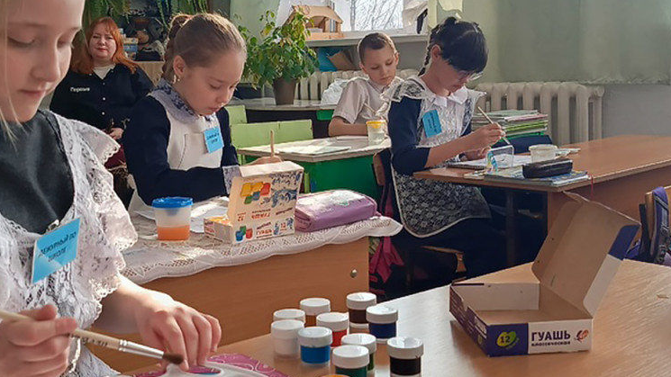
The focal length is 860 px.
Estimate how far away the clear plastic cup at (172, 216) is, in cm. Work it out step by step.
Endpoints: (172, 196), (172, 241)
Physical size ≈ 10.3 cm
Size in pixels = 241 − 196 = 45 px
Distance = focal length × physical size ÷ size in pixels = 860 × 10.3 ÷ 45 = 196.8 cm
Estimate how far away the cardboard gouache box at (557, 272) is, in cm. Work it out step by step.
Endpoints: (478, 347), (639, 225)
Physical size ≈ 27.9 cm
Size in pixels = √((639 − 478)² + (347 − 225)²) = 202 px
Distance = focal length × physical size ÷ size in pixels = 860 × 27.9 ÷ 202 = 118.8 cm
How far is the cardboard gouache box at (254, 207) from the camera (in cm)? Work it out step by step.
Endpoints: (204, 221), (295, 221)
Physical size ≈ 21.0 cm
Size in pixels = 295 − 204 = 91 px
Distance = focal length × physical size ÷ size in pixels = 860 × 21.0 ÷ 91 = 198.5 cm
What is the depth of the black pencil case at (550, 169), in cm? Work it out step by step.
Endpoints: (522, 173), (573, 165)
Physical size ≈ 16.7 cm
Size in pixels = √((573 − 522)² + (173 − 165)²) = 52 px
Distance = focal length × physical size ÷ size in pixels = 860 × 16.7 ÷ 52 = 276.2 cm
